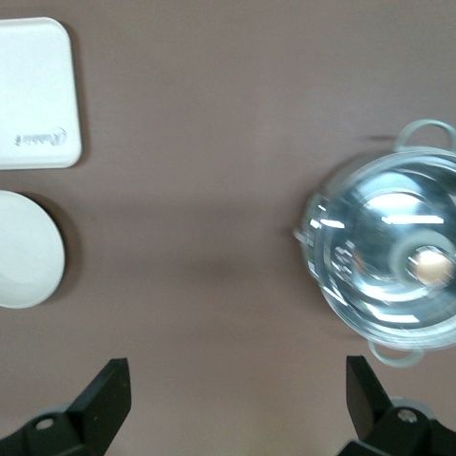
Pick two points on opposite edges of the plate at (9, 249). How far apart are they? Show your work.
Real size ≈ 20.0 cm
Opposite edges: (10, 192), (10, 308)
Size in pixels = 308 − 192 = 116 px
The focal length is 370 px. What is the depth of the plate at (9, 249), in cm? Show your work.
Distance = focal length × real size ÷ size in pixels = 370 × 20.0 ÷ 116 = 63.8 cm
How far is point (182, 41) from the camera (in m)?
0.54
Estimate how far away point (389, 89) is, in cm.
52.4
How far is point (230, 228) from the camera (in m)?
0.58
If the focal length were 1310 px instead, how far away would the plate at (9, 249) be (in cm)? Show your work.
Distance = focal length × real size ÷ size in pixels = 1310 × 20.0 ÷ 116 = 225.9 cm
